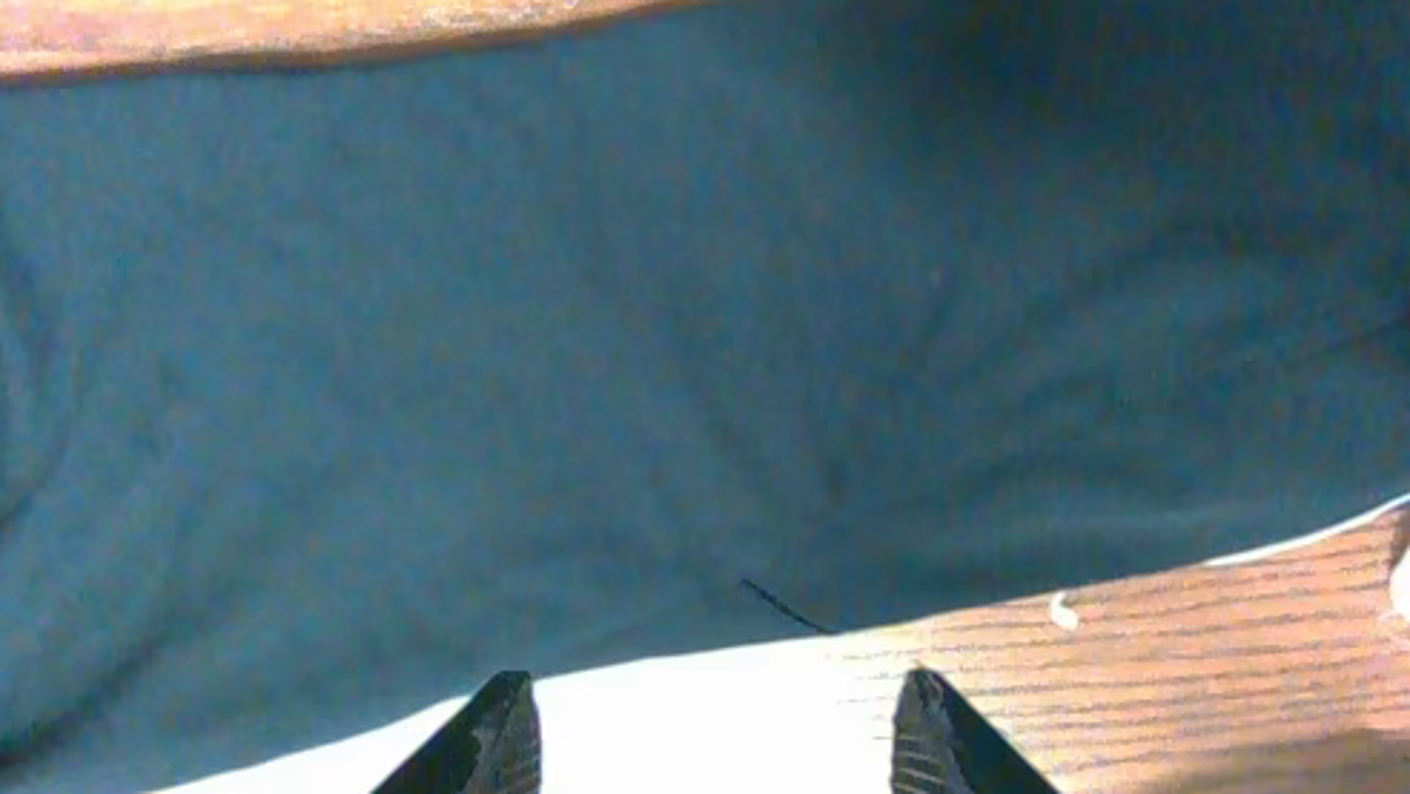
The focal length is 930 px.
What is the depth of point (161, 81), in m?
0.212
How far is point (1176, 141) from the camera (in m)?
0.193
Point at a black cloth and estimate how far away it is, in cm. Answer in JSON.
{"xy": [944, 279], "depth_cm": 20.3}
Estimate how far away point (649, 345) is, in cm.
21.2
